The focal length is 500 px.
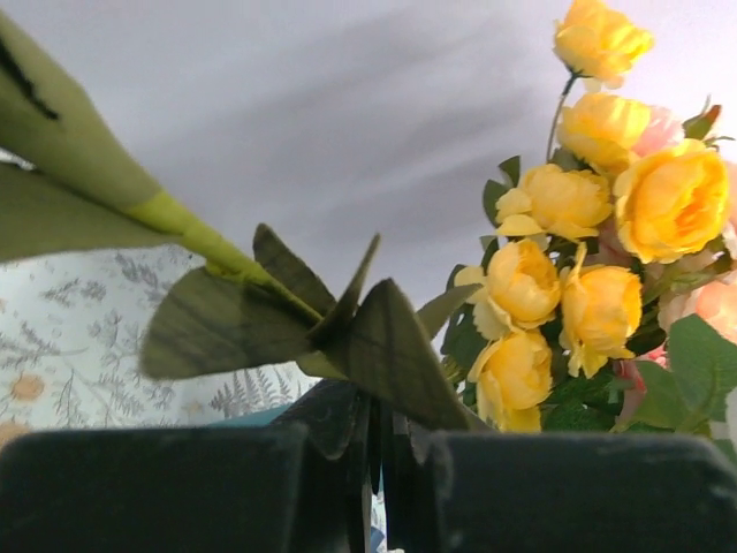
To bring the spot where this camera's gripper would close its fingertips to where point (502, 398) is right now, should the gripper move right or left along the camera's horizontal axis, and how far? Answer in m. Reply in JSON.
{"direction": "right", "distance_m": 0.062}

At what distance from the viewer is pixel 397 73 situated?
41.5 cm

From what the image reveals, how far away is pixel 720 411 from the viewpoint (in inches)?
6.75

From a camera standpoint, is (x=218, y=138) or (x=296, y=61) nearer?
(x=296, y=61)

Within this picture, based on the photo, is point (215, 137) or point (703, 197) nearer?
point (703, 197)

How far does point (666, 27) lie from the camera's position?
371 millimetres

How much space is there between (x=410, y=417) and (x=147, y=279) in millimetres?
464

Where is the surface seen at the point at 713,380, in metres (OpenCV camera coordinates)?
(0.130, 0.039, 0.179)

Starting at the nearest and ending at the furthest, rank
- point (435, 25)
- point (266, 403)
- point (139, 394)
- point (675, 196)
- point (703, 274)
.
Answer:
point (675, 196)
point (703, 274)
point (435, 25)
point (139, 394)
point (266, 403)

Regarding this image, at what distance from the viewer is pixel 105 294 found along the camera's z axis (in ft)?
1.46

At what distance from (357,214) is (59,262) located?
27.4cm

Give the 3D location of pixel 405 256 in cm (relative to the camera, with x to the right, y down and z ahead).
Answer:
(4.4, -2.3, 57.2)

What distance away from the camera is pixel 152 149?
471 millimetres

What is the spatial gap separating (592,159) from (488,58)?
0.18 m

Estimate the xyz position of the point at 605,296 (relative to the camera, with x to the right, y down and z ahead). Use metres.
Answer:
(0.116, 0.010, 0.236)

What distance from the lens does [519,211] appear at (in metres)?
0.29

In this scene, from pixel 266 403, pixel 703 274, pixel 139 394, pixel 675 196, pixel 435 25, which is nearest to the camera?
pixel 675 196

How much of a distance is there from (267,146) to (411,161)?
137mm

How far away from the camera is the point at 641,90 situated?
407 mm

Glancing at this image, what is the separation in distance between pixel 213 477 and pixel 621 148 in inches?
11.13

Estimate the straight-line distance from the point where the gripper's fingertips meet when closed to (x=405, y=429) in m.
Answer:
0.07

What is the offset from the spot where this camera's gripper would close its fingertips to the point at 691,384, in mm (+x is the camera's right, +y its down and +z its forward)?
(121, 22, 37)

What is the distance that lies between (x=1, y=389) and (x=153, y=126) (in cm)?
24.4

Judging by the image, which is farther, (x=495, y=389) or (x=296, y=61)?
(x=296, y=61)

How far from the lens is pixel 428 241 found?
0.56 metres

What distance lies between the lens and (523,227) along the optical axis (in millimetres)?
280

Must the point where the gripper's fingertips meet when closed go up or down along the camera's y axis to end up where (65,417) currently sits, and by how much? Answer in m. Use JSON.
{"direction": "down", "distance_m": 0.086}
